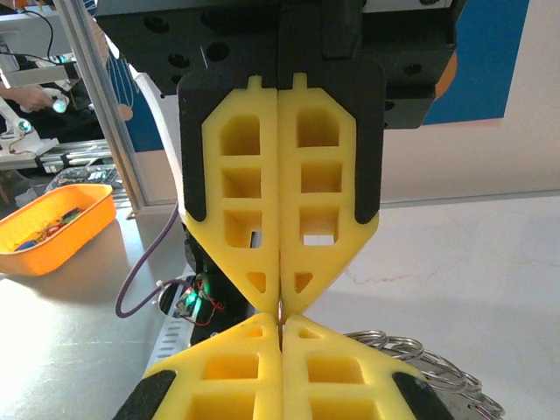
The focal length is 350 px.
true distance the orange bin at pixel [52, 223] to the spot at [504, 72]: 0.96 m.
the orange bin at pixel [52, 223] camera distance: 0.74 m.
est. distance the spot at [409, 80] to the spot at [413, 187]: 0.70 m.
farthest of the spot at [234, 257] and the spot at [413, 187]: The spot at [413, 187].
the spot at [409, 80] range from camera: 0.12 m.
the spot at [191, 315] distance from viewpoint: 0.48 m.
